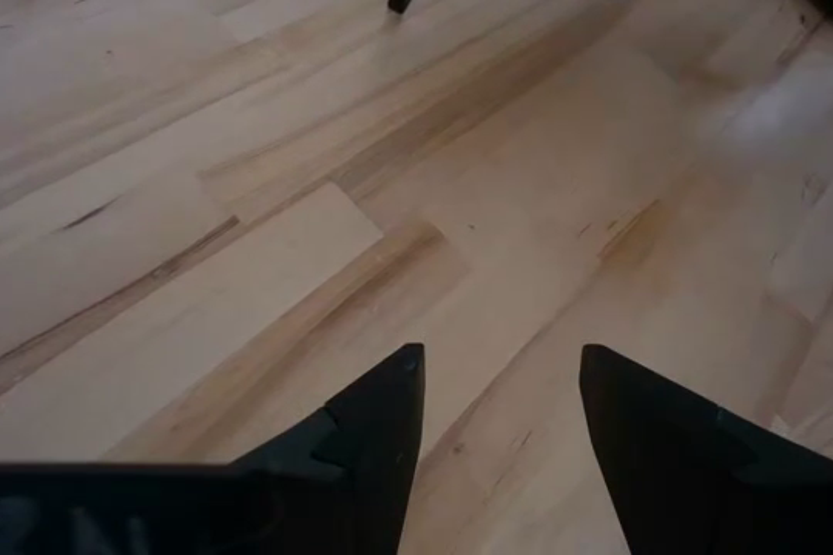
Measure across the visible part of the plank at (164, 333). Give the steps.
Real span ≈ 4.3 cm
Opposite edges: (142, 301), (197, 380)
Span in the image = √((197 - 142)² + (380 - 301)²) = 96 px
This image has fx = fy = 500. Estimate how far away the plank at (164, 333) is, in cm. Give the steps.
Distance = focal length × real span / span in the image = 500 × 4.3 / 96 = 22.4 cm
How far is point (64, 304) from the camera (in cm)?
20.8
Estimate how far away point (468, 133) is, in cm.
30.4
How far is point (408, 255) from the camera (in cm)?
26.3
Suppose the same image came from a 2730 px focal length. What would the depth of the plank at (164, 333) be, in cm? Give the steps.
Distance = focal length × real span / span in the image = 2730 × 4.3 / 96 = 122.3 cm
